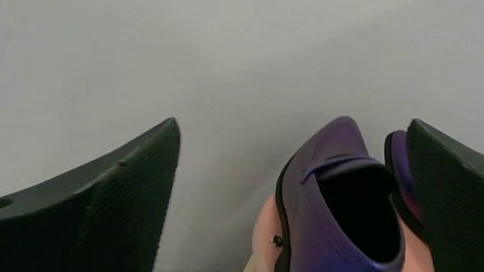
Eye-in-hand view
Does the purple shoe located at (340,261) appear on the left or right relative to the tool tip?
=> Relative to the end effector, the purple shoe located at (340,261) falls on the right.
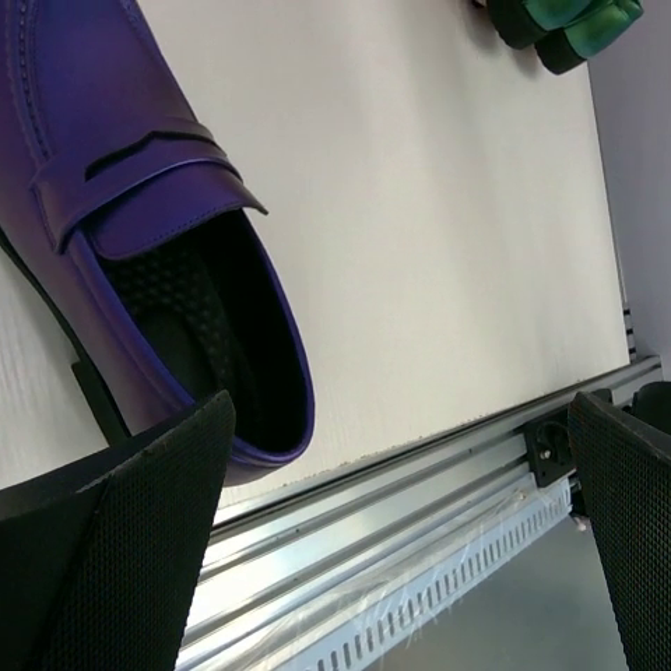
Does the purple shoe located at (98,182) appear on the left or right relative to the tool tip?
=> Relative to the end effector, the purple shoe located at (98,182) falls on the left.
